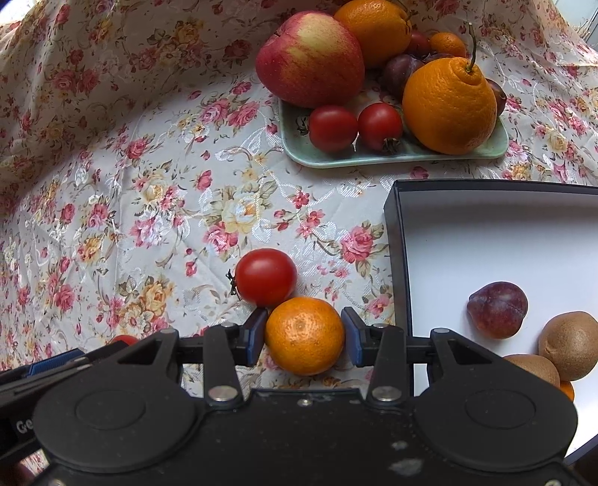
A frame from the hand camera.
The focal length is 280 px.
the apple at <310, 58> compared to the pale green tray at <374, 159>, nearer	the apple
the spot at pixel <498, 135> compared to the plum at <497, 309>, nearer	the plum at <497, 309>
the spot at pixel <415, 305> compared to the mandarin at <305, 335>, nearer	the mandarin at <305, 335>
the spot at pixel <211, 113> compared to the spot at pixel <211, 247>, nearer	the spot at pixel <211, 247>
